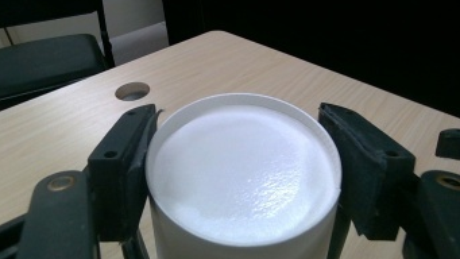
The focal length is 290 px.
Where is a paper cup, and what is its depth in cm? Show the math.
Position in the image: (243, 176)
Opposite edges: (147, 180), (340, 180)
Apparent span = 340 - 147 = 193 px
True span ~ 5.0 cm
Distance = focal length * true span / apparent span = 290 * 5.0 / 193 = 7.5 cm
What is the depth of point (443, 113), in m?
0.363
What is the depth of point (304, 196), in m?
0.075
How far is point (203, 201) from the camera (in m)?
0.076
